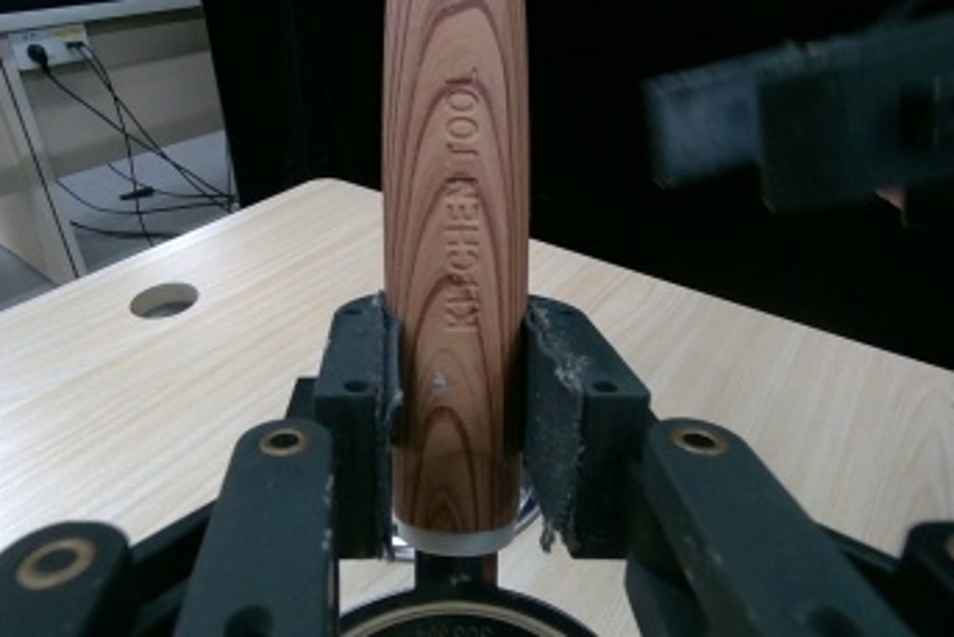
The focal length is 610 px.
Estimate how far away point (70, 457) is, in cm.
32.0
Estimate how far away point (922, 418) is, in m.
0.341
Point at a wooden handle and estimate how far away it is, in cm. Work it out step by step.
Position in the image: (457, 65)
Endpoints: (387, 262), (527, 262)
Size in pixels = 527 - 387 = 140 px
True size: about 2.0 cm
Distance = focal length * true size / size in pixels = 610 * 2.0 / 140 = 8.7 cm
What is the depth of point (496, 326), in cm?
8.7
